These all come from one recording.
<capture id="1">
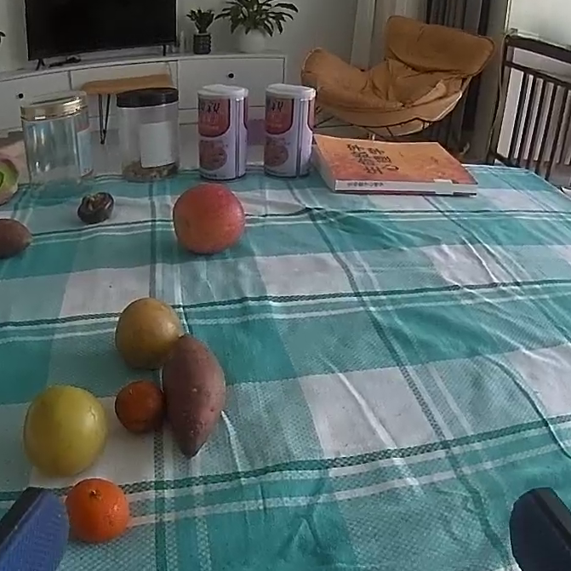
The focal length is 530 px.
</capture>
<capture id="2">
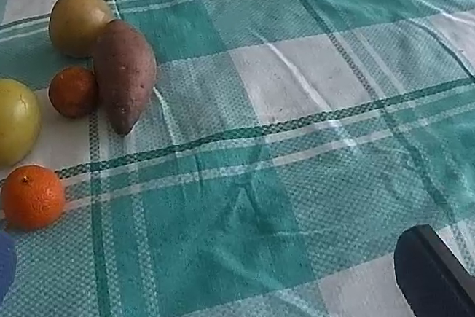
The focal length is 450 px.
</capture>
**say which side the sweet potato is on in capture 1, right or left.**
left

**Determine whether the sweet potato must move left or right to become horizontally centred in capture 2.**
right

